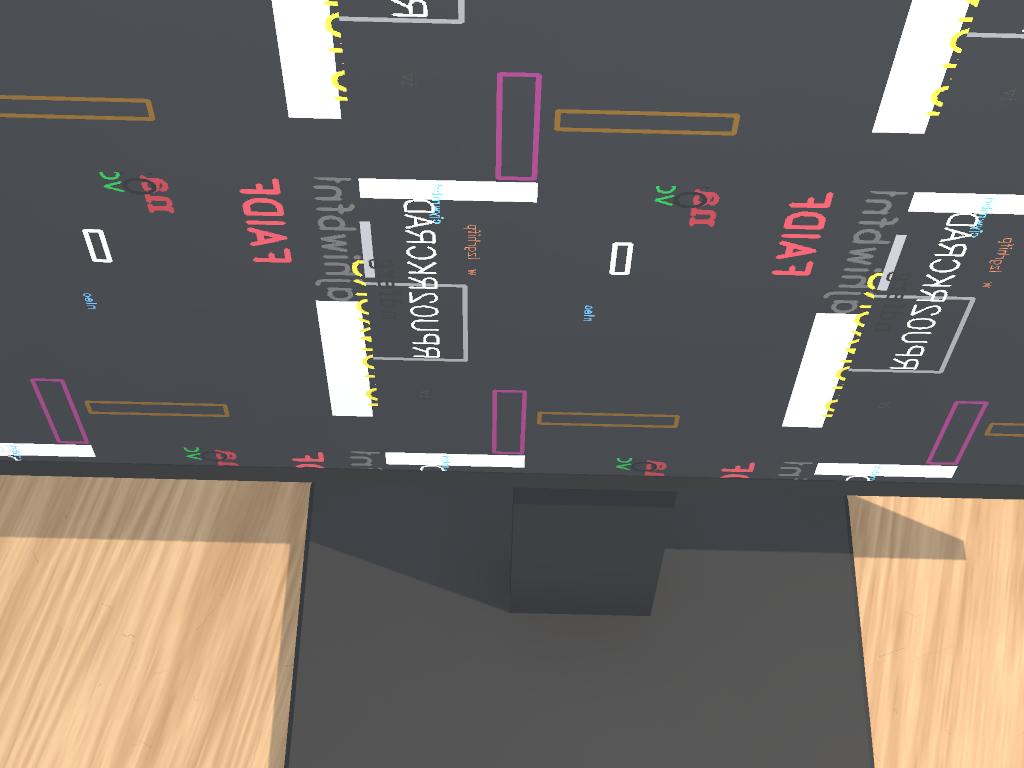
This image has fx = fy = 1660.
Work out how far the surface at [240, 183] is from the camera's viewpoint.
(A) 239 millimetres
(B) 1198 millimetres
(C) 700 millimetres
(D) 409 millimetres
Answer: D
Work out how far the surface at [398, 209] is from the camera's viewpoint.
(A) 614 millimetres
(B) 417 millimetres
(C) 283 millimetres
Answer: B
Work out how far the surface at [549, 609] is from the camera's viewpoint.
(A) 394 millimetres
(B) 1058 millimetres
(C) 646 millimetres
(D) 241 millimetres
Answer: C
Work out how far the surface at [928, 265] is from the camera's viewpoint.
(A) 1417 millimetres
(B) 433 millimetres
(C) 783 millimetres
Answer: B
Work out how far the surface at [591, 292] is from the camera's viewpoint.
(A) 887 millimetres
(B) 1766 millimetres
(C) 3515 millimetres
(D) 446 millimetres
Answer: D
